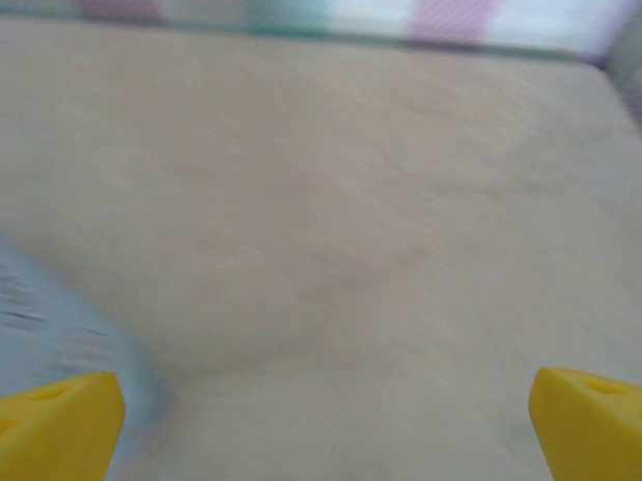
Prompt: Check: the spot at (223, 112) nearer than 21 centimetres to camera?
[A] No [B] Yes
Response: A

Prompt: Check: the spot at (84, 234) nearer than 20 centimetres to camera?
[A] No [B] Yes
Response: A

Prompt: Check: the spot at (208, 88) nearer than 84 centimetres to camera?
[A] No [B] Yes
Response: B

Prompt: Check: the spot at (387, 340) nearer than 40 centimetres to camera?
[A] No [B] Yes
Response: B

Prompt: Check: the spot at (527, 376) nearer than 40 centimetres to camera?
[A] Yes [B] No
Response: A

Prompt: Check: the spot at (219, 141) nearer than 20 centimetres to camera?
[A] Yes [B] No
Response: B

